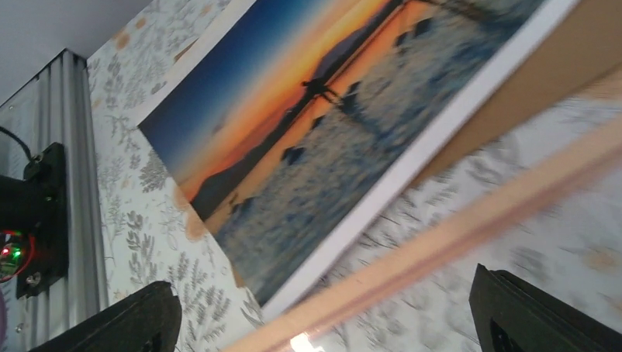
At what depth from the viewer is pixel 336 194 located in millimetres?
250

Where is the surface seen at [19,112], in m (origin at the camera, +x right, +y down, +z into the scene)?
(-0.484, -0.105, 0.560)

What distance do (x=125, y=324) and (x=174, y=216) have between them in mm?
274

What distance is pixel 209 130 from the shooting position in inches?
13.24

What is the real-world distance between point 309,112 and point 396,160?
0.307ft

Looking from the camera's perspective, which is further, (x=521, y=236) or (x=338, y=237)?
(x=338, y=237)

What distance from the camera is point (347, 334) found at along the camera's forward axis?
21.7 cm

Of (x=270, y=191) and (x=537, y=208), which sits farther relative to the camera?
(x=270, y=191)

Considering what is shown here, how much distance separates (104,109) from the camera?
456mm

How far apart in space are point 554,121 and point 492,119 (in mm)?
36

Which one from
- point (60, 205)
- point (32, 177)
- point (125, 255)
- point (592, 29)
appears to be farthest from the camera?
point (32, 177)

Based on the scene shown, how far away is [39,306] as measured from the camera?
36.1cm

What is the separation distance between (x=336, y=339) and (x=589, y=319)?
18.3 cm

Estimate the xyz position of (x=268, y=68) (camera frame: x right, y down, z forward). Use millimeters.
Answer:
(-42, -107, 333)

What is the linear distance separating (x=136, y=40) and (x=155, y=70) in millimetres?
93

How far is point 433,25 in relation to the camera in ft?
0.875

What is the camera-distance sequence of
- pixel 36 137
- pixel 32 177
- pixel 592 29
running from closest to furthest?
1. pixel 592 29
2. pixel 32 177
3. pixel 36 137

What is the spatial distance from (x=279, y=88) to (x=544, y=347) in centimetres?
28.9

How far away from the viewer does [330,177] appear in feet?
0.843

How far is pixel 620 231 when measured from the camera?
175mm

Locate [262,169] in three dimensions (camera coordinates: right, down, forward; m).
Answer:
(-0.042, -0.006, 0.290)

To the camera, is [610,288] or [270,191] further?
[270,191]

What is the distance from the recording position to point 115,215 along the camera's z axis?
1.203 feet
